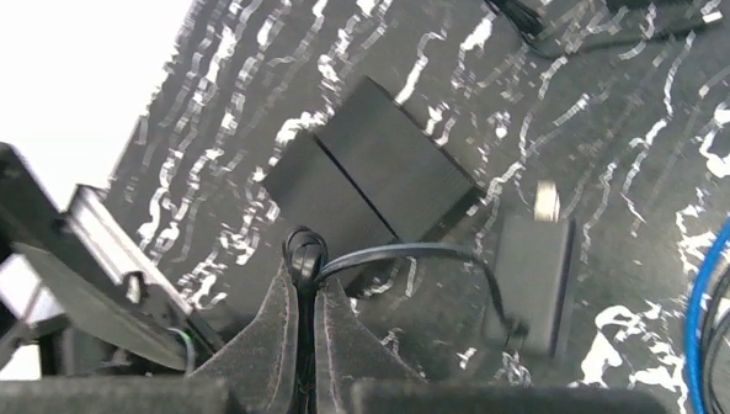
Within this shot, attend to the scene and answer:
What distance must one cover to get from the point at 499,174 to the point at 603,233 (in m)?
0.081

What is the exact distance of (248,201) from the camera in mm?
522

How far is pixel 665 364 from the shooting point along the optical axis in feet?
1.045

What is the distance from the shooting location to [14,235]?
0.209 meters

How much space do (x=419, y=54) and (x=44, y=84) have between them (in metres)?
0.444

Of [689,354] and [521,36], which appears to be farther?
[521,36]

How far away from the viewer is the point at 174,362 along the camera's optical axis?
8.83 inches

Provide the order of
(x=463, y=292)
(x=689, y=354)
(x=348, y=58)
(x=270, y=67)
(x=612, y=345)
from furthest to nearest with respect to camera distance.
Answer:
(x=270, y=67)
(x=348, y=58)
(x=463, y=292)
(x=612, y=345)
(x=689, y=354)

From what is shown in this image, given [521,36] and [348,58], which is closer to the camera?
[521,36]

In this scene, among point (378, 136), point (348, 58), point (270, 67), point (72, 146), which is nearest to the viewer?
point (378, 136)

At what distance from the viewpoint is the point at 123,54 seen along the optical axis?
64.3 cm

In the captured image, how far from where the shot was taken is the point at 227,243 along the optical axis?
1.725ft

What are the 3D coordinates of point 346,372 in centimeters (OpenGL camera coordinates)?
(-0.3, -2.5, -8.0)

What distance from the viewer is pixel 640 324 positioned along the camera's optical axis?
1.081ft

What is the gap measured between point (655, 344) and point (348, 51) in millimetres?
336

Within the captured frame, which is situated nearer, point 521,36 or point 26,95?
point 521,36

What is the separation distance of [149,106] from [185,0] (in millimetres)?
140

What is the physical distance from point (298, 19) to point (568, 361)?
1.305ft

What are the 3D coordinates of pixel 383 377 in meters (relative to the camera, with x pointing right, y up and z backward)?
(0.003, -0.025, -0.078)

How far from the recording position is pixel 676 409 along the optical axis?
1.022ft

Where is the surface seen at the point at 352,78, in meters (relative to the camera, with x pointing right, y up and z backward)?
(-0.012, 0.116, -0.486)

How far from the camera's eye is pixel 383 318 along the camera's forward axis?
418mm

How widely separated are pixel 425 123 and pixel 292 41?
187 millimetres
